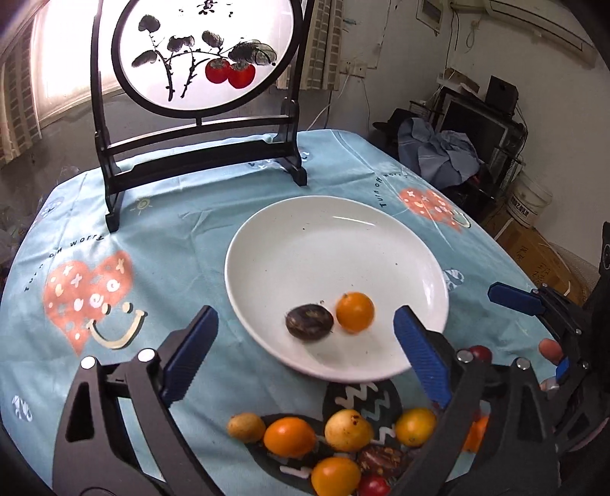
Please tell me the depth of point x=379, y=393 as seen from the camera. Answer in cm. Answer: 17.9 cm
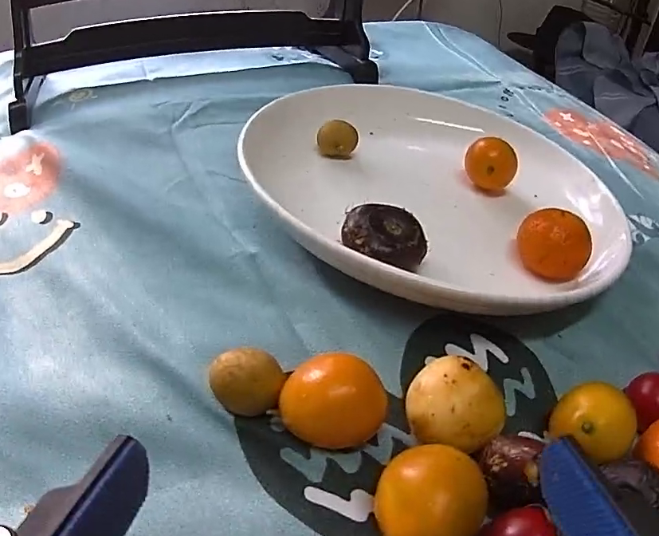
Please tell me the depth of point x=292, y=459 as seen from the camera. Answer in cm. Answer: 17.3 cm
